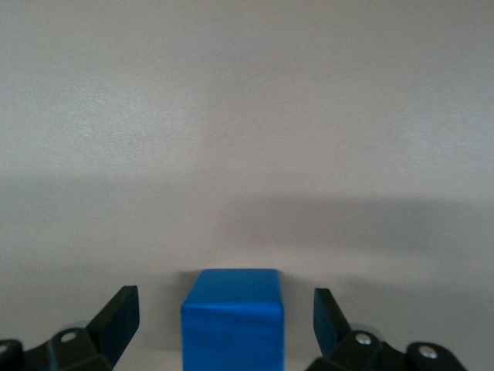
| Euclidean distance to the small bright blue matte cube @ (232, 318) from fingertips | 2.4 cm |
